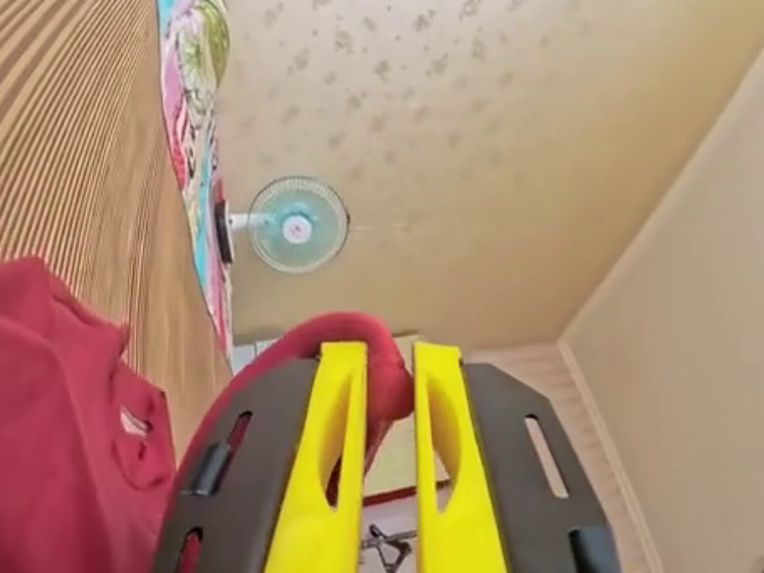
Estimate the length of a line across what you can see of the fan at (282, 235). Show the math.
True size ≈ 41.1 cm
Opposite edges: (282, 178), (282, 271)
Size in pixels = 271 - 178 = 93 px
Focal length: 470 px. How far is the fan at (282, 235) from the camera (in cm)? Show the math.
Depth = focal length × true size / size in pixels = 470 × 41.1 / 93 = 207.7 cm
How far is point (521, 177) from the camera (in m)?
2.51
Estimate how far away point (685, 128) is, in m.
2.40
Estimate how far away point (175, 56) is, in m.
1.02
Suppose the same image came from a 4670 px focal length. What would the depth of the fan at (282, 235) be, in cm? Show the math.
Depth = focal length × true size / size in pixels = 4670 × 41.1 / 93 = 2063.8 cm
